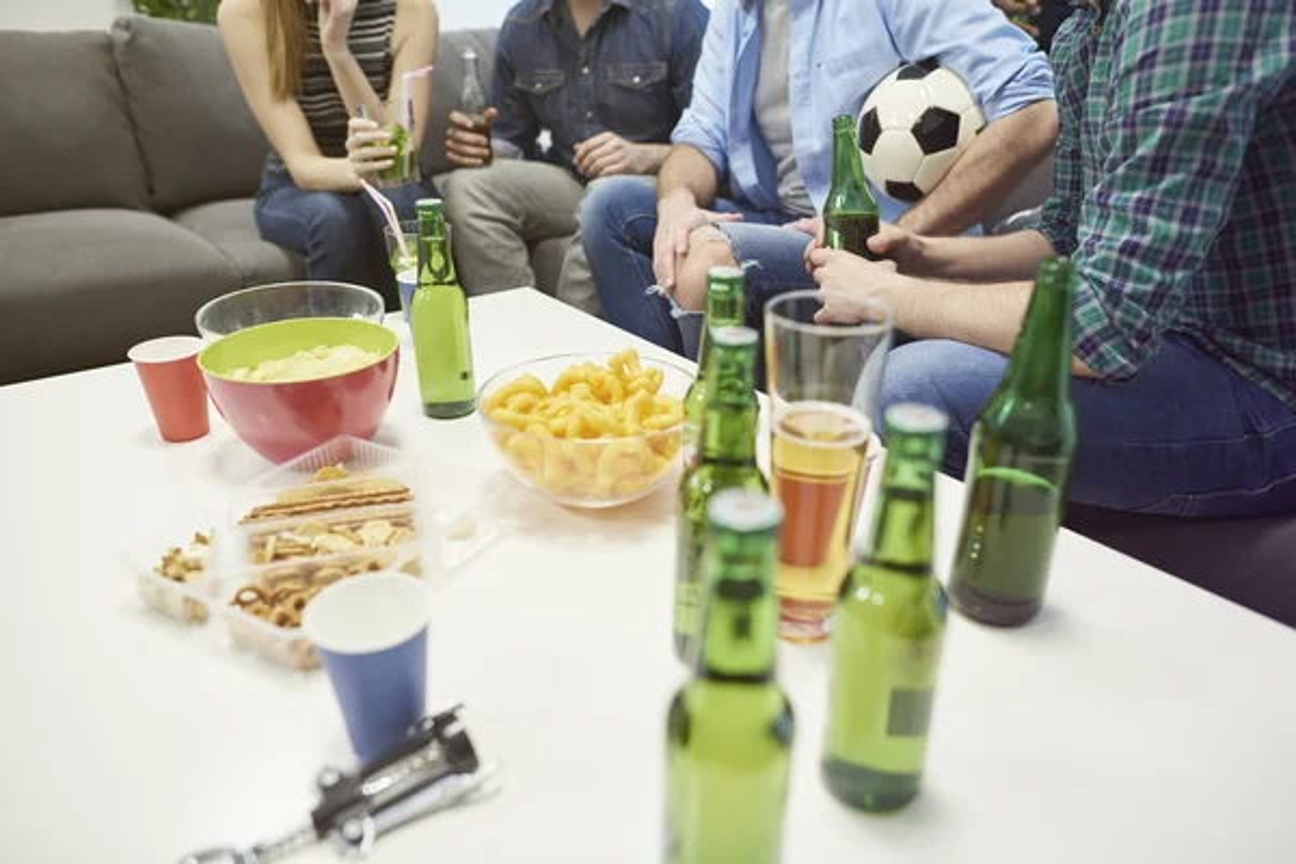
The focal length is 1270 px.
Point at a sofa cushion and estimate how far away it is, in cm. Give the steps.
Location: (186, 113)
Edges: (147, 18), (221, 199)
Size in pixels = √((221 − 147)² + (199 − 18)²) = 196 px
True size ≈ 39.7 cm
Distance from the camera = focal length × true size ÷ size in pixels = 1270 × 39.7 ÷ 196 = 257.2 cm
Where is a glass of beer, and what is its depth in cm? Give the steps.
Location: (821, 448)
Edges: (808, 638), (817, 297)
Size in pixels = √((817 − 808)² + (638 − 297)²) = 341 px
True size ≈ 22.2 cm
Distance from the camera = focal length × true size ÷ size in pixels = 1270 × 22.2 ÷ 341 = 82.7 cm
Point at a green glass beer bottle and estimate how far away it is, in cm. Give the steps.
Location: (888, 629)
Edges: (867, 806), (919, 405)
Size in pixels = √((919 − 867)² + (806 − 405)²) = 404 px
True size ≈ 22.5 cm
Distance from the camera = focal length × true size ÷ size in pixels = 1270 × 22.5 ÷ 404 = 70.7 cm
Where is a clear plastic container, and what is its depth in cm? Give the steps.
Location: (292, 599)
Edges: (225, 627), (417, 545)
Size in pixels = √((417 − 225)² + (627 − 545)²) = 209 px
True size ≈ 14.3 cm
Distance from the camera = focal length × true size ÷ size in pixels = 1270 × 14.3 ÷ 209 = 86.9 cm
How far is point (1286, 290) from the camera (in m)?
1.186
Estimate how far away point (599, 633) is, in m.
0.882
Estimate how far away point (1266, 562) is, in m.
1.206
